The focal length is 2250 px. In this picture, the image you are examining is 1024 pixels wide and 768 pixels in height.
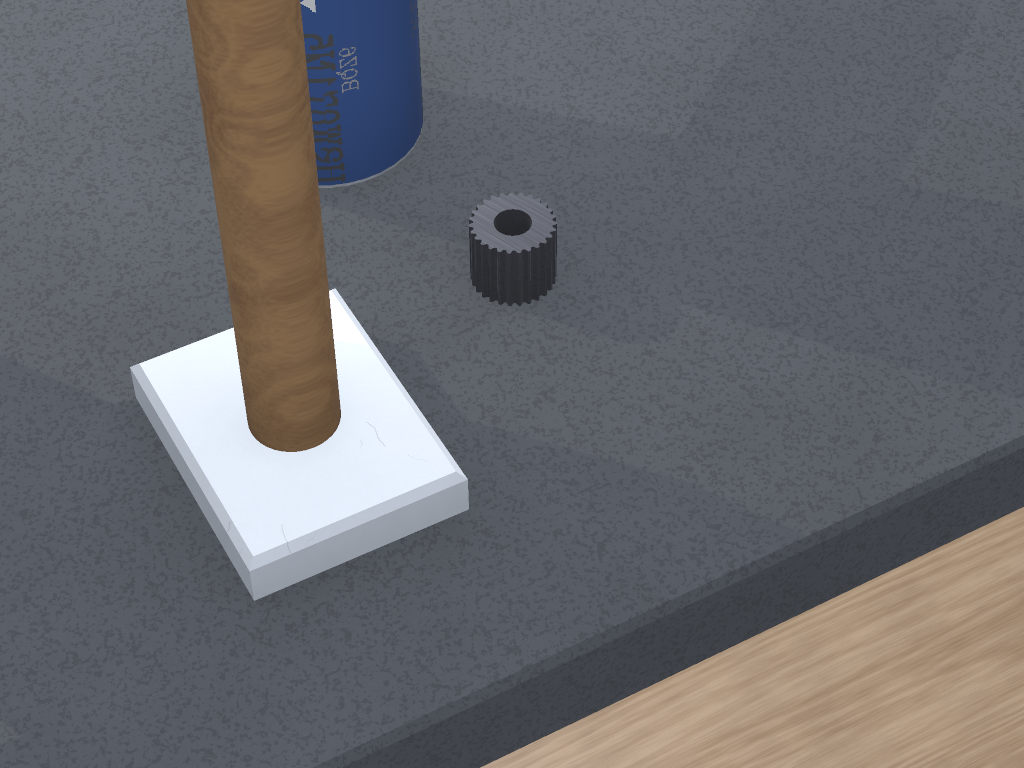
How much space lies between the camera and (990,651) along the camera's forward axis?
4.324 feet

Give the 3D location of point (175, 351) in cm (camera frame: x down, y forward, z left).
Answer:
(-0.8, 54.9, 8.2)

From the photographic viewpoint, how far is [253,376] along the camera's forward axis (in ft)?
1.677

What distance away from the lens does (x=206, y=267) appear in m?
0.590

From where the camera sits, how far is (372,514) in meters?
0.516

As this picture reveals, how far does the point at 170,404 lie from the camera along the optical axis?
53.8cm

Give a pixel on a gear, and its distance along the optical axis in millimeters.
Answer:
(513, 248), 566 millimeters

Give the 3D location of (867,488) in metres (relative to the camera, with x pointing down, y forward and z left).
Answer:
(0.025, 0.537, -0.085)

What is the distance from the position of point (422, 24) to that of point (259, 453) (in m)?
0.181

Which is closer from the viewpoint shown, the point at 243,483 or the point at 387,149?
the point at 243,483

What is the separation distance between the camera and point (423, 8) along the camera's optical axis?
66.2cm

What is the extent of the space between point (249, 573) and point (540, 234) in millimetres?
122

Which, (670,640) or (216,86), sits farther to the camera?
(670,640)

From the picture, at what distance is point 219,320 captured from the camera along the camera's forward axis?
577 millimetres

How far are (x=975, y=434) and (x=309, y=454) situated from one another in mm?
162

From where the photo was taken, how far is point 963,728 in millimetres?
1282

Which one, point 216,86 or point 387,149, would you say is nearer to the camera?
point 216,86

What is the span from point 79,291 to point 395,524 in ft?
0.394
